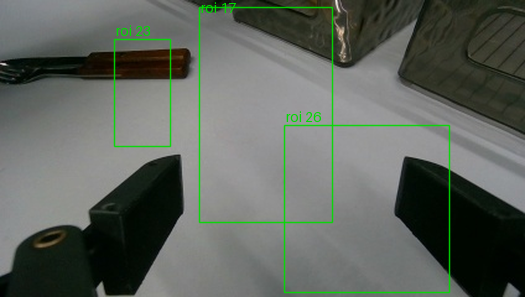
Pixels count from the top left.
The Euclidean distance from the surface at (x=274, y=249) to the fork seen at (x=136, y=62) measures 20 cm.
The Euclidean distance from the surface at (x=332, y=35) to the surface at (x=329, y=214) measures 14 cm.
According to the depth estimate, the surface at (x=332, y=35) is 21 cm from the camera.
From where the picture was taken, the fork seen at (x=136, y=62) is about 23 cm away.
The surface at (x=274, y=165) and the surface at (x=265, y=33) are 16 cm apart.
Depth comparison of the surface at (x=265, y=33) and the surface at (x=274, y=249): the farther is the surface at (x=265, y=33).
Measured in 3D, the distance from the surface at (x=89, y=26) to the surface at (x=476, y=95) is 38 cm.
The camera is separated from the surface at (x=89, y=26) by 31 cm.
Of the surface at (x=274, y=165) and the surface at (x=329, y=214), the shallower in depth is the surface at (x=329, y=214).
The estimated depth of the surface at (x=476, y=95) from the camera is 17 cm.
